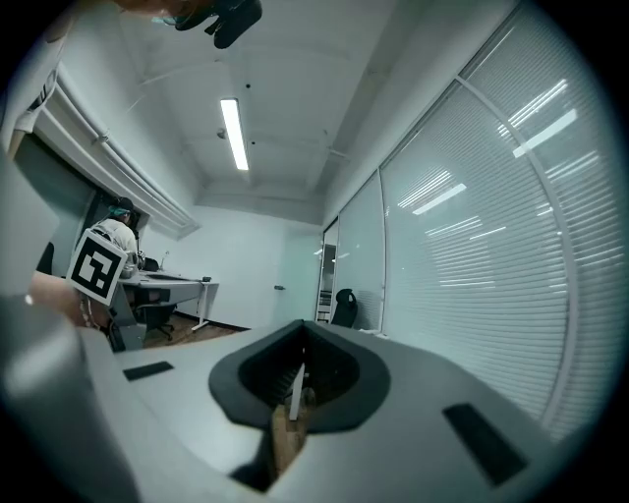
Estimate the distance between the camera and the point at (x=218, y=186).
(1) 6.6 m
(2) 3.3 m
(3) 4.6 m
(2) 3.3 m

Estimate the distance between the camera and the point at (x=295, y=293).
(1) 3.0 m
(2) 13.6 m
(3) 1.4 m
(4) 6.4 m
(1) 3.0 m

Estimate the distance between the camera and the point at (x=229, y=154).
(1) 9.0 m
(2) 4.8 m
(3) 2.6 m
(3) 2.6 m

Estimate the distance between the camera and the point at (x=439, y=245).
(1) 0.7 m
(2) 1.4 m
(1) 0.7 m

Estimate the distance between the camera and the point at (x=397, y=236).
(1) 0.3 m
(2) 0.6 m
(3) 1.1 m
(3) 1.1 m

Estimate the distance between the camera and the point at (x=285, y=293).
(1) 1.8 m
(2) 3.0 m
(2) 3.0 m

